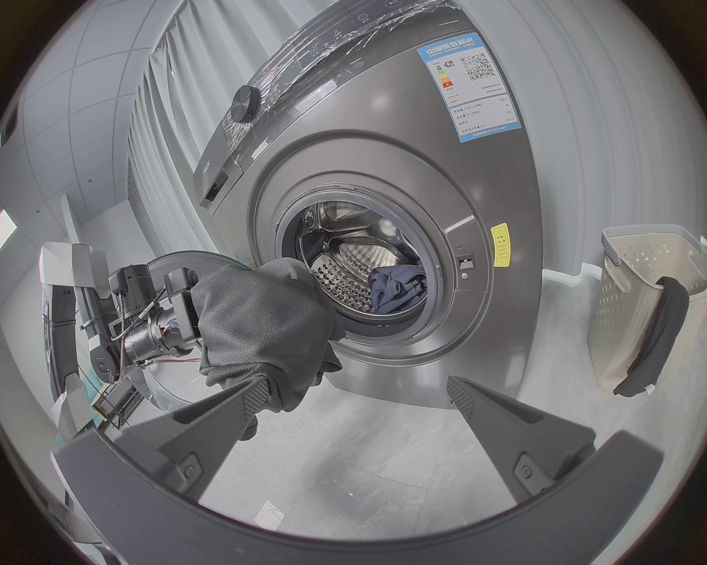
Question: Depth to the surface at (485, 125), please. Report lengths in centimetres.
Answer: 12.9 cm

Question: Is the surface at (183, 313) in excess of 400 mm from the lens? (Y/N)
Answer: N

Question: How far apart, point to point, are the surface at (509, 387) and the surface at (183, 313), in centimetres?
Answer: 55.5 cm

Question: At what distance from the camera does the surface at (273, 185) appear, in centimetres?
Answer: 28.6 cm

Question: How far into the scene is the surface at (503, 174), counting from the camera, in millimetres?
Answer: 148 mm

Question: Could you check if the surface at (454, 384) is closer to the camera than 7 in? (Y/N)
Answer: Y

